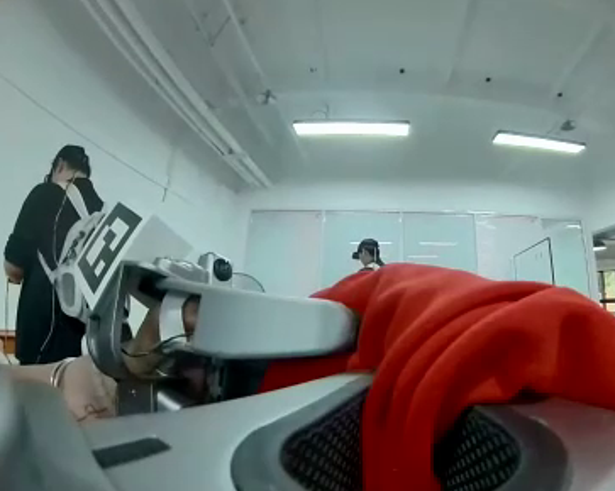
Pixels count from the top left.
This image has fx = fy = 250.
1. From the camera's viewpoint, is the point at x=385, y=105 closer in than the point at x=448, y=36? Return a boolean.
False
2. How far are the point at x=385, y=105 and the point at x=448, y=36 from each other? Use a full sentence.
The point at x=448, y=36 lies at a distance from the point at x=385, y=105 of about 3.8 ft.
3. Does the gap between the lens and the point at x=522, y=141 exceed 4 ft? Return a boolean.
True
4. Quick one: depth of the point at x=609, y=220? Use a full sentence.
Looking through the camera, the point at x=609, y=220 is about 6.9 ft away.
5. Looking at this photo, is the point at x=429, y=110 or the point at x=249, y=182 farther from where the picture was taken? Use a full sentence.
When the point at x=429, y=110 and the point at x=249, y=182 are compared by camera distance, the farther is the point at x=249, y=182.
6. Give me the depth of the point at x=485, y=90. Use a full sentence.
The distance between the lens and the point at x=485, y=90 is 7.7 ft.
